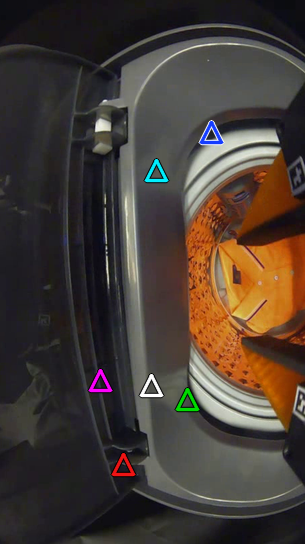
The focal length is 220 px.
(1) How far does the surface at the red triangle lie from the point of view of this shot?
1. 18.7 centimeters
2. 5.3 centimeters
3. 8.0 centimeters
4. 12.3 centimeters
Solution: 4. 12.3 centimeters
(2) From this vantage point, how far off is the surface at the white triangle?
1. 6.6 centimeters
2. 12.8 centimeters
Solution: 2. 12.8 centimeters
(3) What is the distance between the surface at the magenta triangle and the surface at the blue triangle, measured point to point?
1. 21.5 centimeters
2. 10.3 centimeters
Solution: 1. 21.5 centimeters
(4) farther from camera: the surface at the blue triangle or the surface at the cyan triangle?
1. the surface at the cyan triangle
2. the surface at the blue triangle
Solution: 2. the surface at the blue triangle
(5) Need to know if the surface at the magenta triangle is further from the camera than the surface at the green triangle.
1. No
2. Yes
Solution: 1. No
